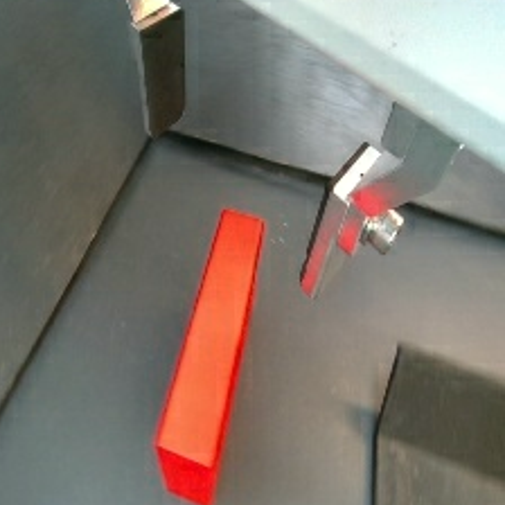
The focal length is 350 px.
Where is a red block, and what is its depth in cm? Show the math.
Position in the image: (197, 409)
Edge pixels: (181, 351), (238, 362)
Size in pixels = sqrt((238 - 181)^2 + (362 - 351)^2) = 58 px
Actual size ≈ 2.6 cm
Distance from the camera = focal length * actual size / size in pixels = 350 * 2.6 / 58 = 15.7 cm
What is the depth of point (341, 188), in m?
0.107
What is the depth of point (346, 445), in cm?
20.0
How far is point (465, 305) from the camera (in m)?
0.246
